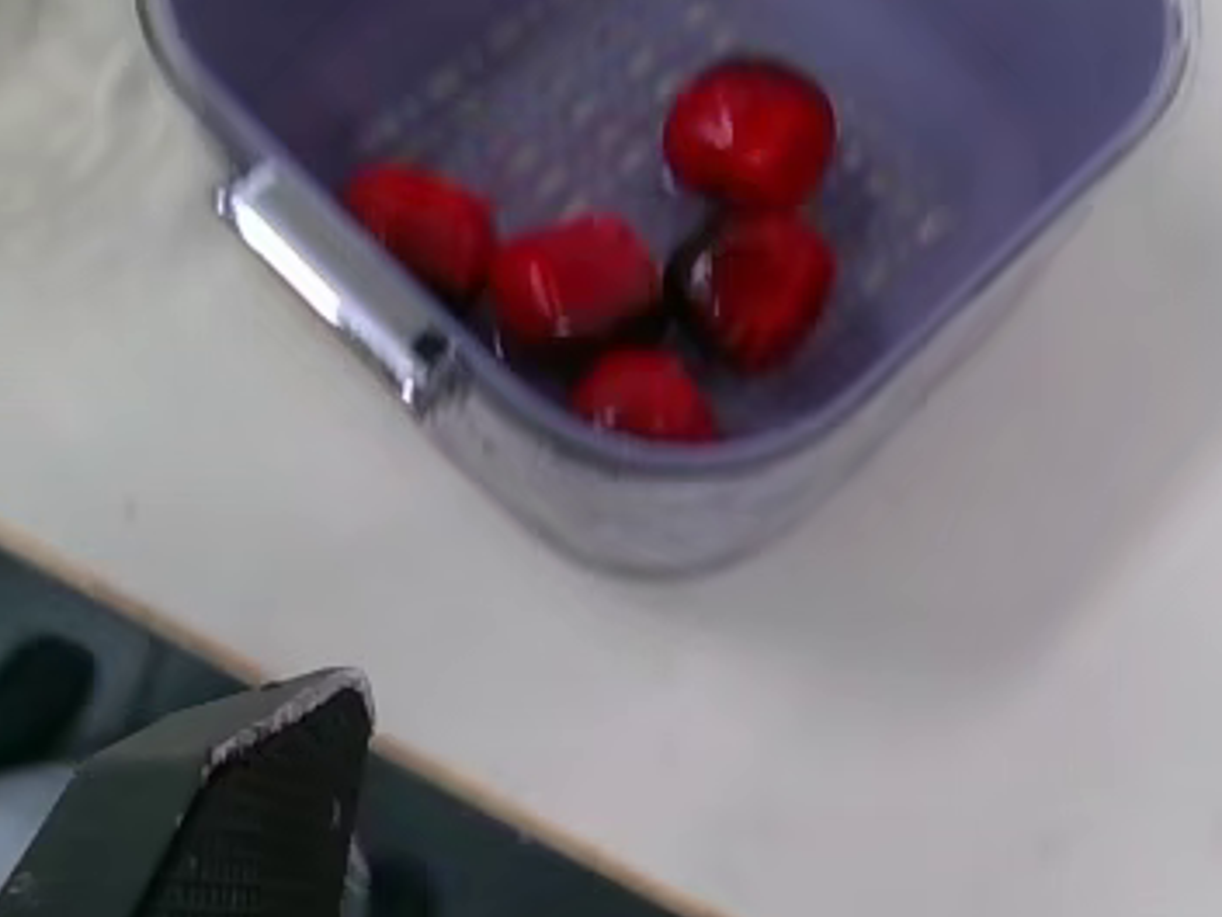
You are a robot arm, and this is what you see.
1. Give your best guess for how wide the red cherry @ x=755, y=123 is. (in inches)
around 1.2 in
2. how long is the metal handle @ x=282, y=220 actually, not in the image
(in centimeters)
around 4.3 cm
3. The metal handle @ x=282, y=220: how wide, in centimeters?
around 1.3 cm
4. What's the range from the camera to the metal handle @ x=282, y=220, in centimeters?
around 20.0 cm
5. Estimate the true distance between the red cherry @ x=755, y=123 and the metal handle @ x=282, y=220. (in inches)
around 3.7 in
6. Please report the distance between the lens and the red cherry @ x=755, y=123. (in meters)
around 0.251 m
